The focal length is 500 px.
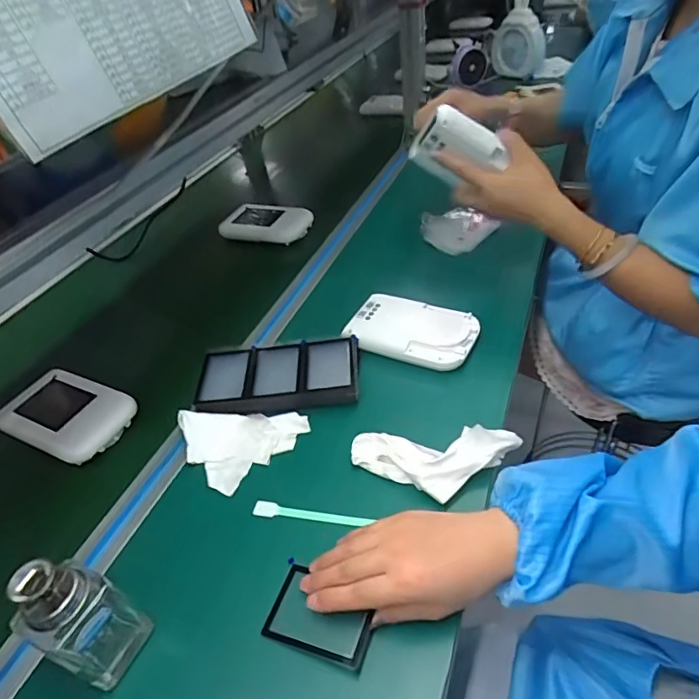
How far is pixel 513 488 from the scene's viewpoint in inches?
14.76

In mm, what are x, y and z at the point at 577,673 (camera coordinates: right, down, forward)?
(195, 278, 425)

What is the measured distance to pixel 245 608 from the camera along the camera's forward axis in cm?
43.3

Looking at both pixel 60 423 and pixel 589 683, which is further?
pixel 60 423

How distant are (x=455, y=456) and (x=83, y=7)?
1.495 feet

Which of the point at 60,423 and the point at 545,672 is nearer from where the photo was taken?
the point at 545,672

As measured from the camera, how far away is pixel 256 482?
1.619 feet

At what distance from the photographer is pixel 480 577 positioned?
35.3 cm

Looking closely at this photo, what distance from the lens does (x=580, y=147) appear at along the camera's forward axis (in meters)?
0.946

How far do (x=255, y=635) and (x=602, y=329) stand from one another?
0.625 metres

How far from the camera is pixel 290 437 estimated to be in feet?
1.731

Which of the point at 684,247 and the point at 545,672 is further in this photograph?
the point at 684,247

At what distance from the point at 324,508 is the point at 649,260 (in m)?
0.426

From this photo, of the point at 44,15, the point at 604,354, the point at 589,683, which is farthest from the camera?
the point at 604,354

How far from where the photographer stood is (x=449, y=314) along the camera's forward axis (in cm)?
62.1

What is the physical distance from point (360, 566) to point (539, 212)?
45.1 cm

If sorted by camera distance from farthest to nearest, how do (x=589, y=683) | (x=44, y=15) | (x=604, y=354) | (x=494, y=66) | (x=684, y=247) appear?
(x=494, y=66)
(x=604, y=354)
(x=684, y=247)
(x=589, y=683)
(x=44, y=15)

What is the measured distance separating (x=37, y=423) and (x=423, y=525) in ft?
1.485

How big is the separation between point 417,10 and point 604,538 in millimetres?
915

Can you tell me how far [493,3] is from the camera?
213.6 centimetres

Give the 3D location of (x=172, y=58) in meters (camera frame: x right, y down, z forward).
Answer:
(-0.153, -0.251, 0.428)

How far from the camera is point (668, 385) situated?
71.6 centimetres

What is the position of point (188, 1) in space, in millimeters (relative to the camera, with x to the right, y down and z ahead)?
(-143, -310, 442)
